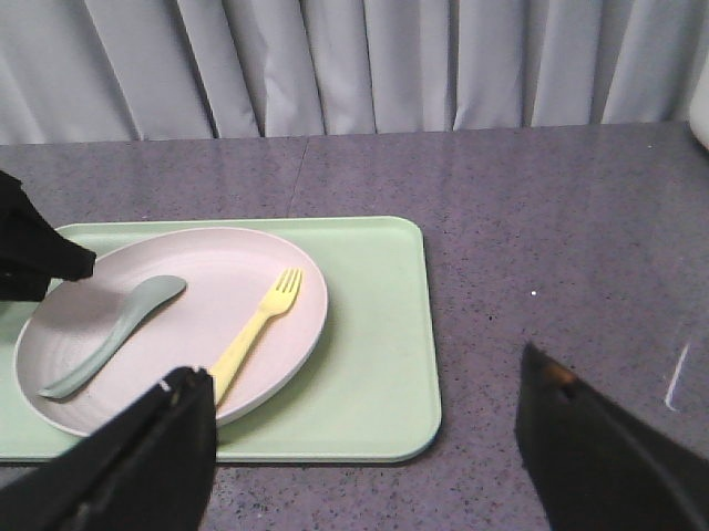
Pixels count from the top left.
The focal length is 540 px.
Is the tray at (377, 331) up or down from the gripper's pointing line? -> down
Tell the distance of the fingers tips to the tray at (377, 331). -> 307 millimetres
